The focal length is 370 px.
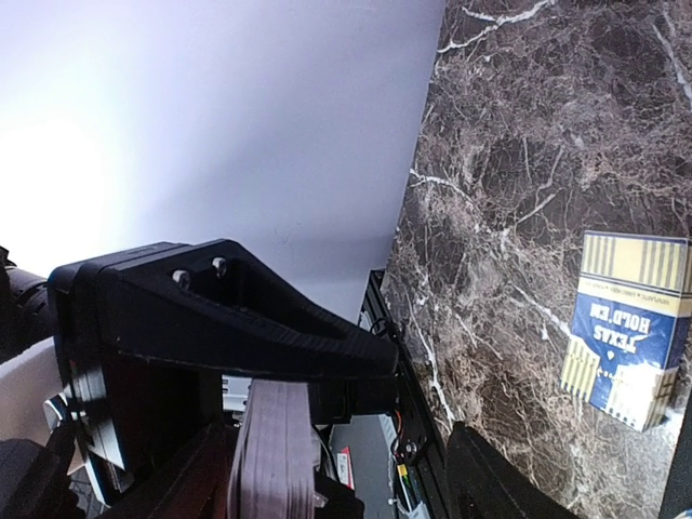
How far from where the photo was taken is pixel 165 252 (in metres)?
0.110

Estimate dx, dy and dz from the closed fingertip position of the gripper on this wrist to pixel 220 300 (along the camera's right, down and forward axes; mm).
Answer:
(-39, -39, 24)

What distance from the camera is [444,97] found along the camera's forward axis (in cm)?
37.9

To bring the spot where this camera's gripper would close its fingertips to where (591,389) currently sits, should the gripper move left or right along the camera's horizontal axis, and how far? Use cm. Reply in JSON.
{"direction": "right", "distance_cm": 13.3}

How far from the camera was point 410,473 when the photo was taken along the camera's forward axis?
38.5 centimetres

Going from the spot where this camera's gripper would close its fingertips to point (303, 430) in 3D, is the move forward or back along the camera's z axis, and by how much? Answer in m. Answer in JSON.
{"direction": "back", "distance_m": 0.023}

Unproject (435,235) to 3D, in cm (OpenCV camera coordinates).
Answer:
(10.9, -2.7, 39.7)

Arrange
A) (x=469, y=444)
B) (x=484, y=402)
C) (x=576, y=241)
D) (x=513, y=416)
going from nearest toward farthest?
1. (x=469, y=444)
2. (x=576, y=241)
3. (x=513, y=416)
4. (x=484, y=402)

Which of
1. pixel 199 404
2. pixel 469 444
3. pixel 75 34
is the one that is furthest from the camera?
pixel 75 34

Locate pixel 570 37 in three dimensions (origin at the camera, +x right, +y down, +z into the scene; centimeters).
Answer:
(16.3, -15.5, 18.9)

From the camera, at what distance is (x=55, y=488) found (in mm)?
58

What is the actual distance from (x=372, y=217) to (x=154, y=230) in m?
0.333

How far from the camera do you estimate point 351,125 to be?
47.9 cm

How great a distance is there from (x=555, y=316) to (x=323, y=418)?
27.1 centimetres

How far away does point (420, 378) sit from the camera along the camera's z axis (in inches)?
15.77

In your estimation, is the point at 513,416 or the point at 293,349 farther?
the point at 513,416

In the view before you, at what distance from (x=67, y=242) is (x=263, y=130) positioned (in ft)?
1.219

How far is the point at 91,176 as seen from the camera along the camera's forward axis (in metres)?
0.453

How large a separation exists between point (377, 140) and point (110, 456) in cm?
47.9

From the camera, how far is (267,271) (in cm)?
12.7

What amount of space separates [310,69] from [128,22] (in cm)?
25.8

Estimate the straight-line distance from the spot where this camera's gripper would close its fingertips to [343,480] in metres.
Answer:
0.679

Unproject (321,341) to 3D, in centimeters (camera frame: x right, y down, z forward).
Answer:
(-0.4, 2.1, 9.5)

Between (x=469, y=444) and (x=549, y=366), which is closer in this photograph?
(x=469, y=444)

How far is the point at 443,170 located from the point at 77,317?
0.370 m

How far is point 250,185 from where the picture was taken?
0.502 meters

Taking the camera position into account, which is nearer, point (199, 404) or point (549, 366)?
point (199, 404)
